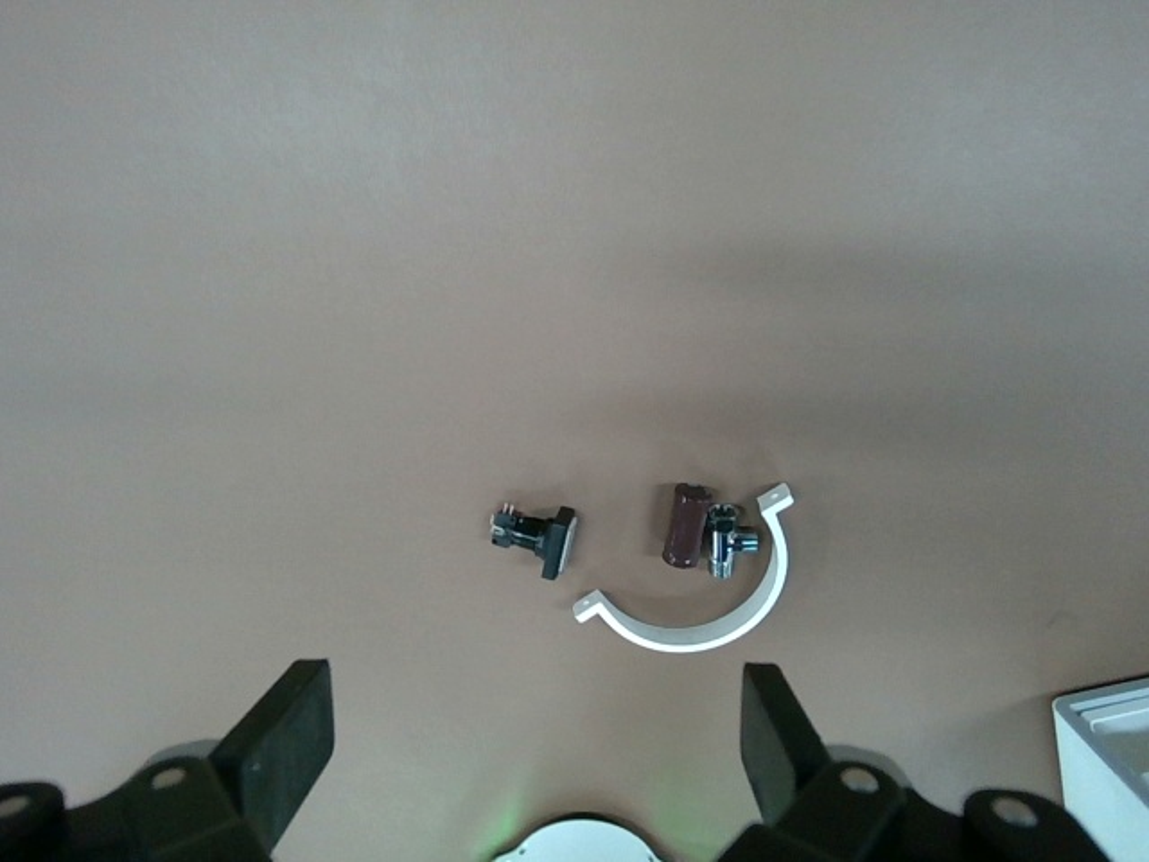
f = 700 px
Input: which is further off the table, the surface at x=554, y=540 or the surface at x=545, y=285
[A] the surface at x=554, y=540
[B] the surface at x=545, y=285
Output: A
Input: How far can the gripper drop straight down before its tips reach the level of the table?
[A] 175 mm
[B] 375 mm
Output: B
